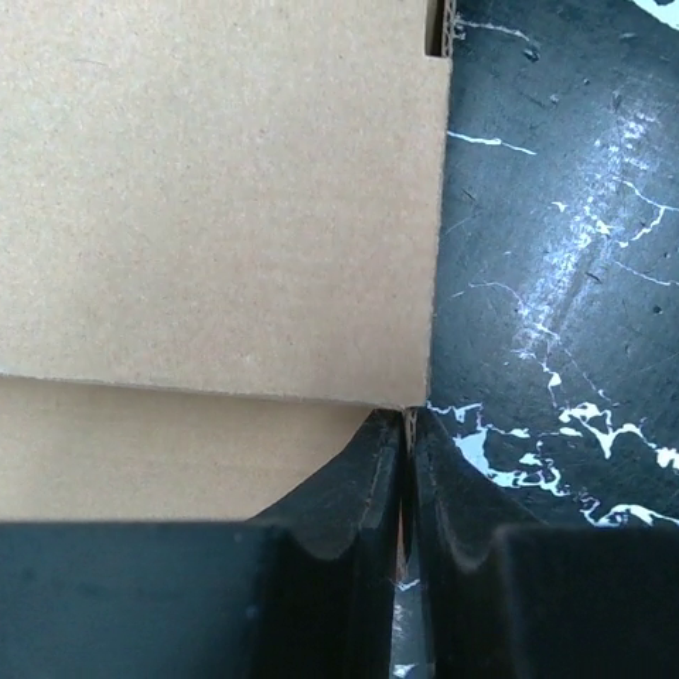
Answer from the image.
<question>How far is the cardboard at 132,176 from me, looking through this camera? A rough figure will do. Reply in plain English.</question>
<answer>I'd say 0.11 m.</answer>
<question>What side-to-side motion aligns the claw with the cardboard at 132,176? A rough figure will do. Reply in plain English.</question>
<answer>Maybe 0.05 m to the left.</answer>
